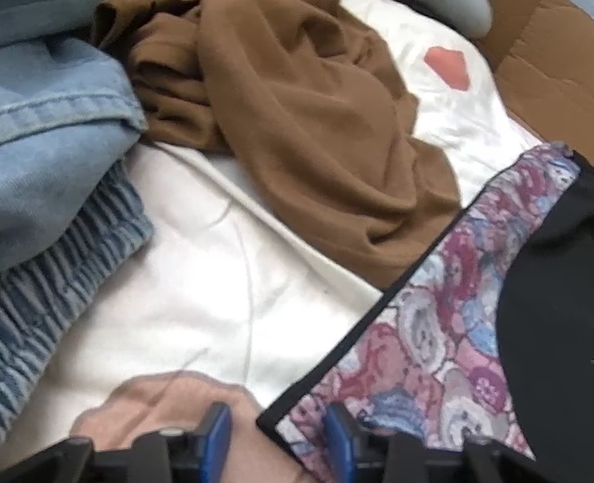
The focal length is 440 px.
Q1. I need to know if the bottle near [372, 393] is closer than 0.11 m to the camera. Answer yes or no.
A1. I can't answer that: there isn't a bottle in the photo.

Q2. dist the surface at [420, 44] to the brown garment near [298, 91] (meters)? Reply in plain English.
A2. A string stretched from the surface at [420, 44] to the brown garment near [298, 91] would measure 0.233 m.

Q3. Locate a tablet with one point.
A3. I can't tell, because I don't see any tablet.

Q4. how far is it the surface at [436, 348] to the surface at [409, 18]
Measure in meters. Reply in plain English.
A4. Measured point to point, the surface at [436, 348] and the surface at [409, 18] are 0.349 m apart.

Q5. Locate a white sheet and estimate the distance from the camera (meters).
A5. [187, 272], 0.173 m

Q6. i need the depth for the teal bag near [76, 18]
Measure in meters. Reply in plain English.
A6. I can't tell, because I don't see any teal bag.

